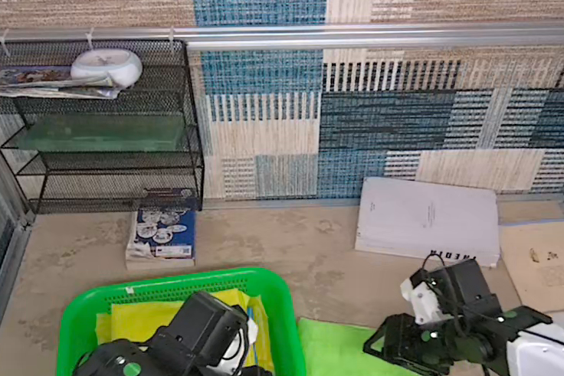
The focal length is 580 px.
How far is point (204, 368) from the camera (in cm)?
59.6
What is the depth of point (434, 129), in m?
1.149
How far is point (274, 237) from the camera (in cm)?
117.9
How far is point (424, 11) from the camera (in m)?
0.951
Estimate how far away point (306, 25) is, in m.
0.962
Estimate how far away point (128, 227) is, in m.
1.162
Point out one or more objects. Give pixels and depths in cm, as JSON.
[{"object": "magazines on shelf", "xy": [56, 84], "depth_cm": 80.7}, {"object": "black wire mesh shelf", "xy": [116, 123], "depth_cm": 108.4}, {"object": "white round object on shelf", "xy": [122, 68], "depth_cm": 89.9}, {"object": "beige paper booklet", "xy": [546, 271], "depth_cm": 111.2}]
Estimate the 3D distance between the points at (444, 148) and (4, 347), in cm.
91.5
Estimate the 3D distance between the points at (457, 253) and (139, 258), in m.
0.602
